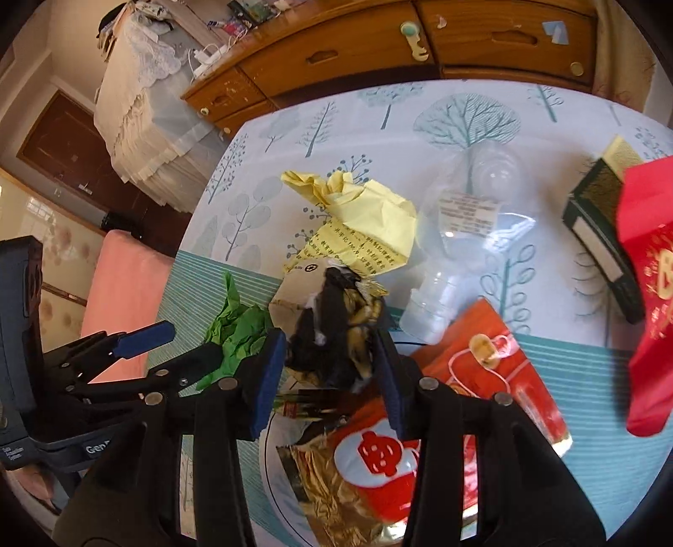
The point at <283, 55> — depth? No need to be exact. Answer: 483mm
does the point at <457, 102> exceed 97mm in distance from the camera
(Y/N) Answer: Y
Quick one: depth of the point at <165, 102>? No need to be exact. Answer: 762mm
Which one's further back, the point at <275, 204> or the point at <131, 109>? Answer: the point at <131, 109>
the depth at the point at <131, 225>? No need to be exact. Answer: 2451mm
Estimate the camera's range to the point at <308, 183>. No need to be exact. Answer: 136mm
